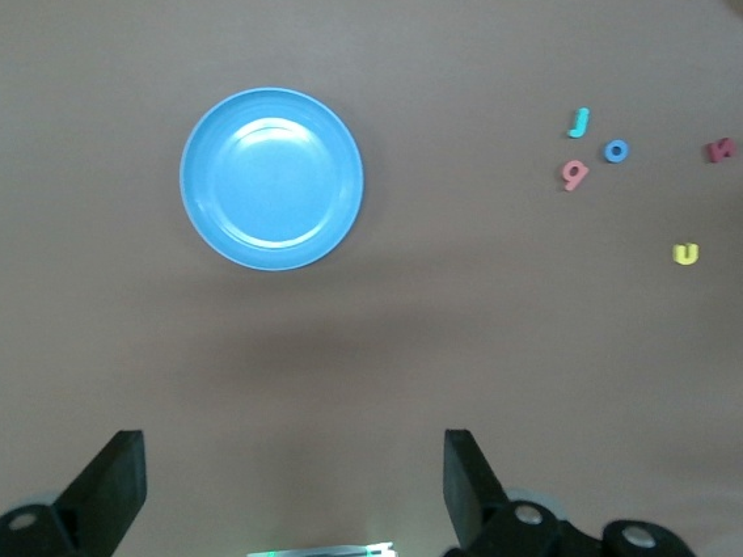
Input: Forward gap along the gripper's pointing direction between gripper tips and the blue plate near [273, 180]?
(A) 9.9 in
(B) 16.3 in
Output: B
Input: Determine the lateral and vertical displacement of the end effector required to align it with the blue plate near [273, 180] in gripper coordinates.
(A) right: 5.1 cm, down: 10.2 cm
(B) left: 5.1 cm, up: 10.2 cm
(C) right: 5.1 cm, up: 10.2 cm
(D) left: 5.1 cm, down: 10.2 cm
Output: B
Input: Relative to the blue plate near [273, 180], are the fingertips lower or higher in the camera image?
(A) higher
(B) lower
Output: B
